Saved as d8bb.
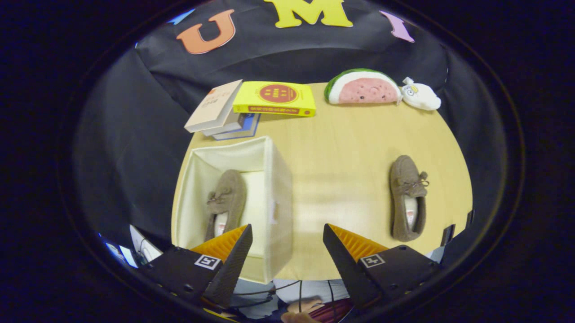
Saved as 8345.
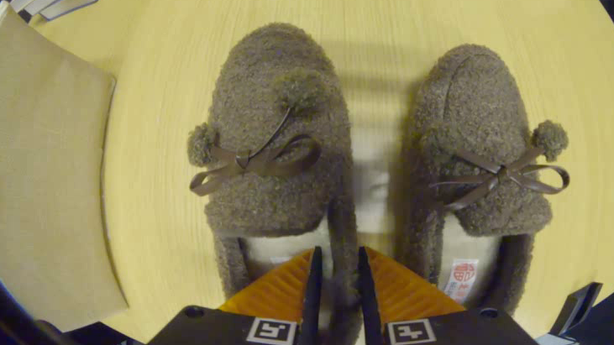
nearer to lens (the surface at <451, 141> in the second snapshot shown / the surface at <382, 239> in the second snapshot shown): the surface at <451, 141> in the second snapshot shown
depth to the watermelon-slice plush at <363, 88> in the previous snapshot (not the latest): 37.1 cm
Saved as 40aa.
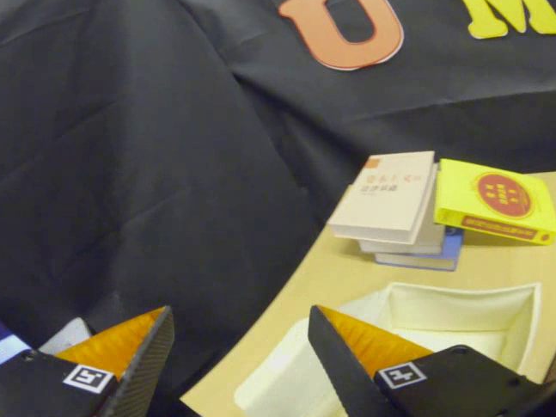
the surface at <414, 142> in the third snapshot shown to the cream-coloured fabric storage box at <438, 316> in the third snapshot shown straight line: 60.3 cm
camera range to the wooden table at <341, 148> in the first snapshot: 38.4 cm
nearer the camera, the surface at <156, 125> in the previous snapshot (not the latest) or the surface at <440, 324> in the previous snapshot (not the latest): the surface at <440, 324> in the previous snapshot (not the latest)
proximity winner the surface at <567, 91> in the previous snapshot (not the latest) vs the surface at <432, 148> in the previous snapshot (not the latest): the surface at <432, 148> in the previous snapshot (not the latest)
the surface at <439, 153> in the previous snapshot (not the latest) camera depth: 12.1 cm
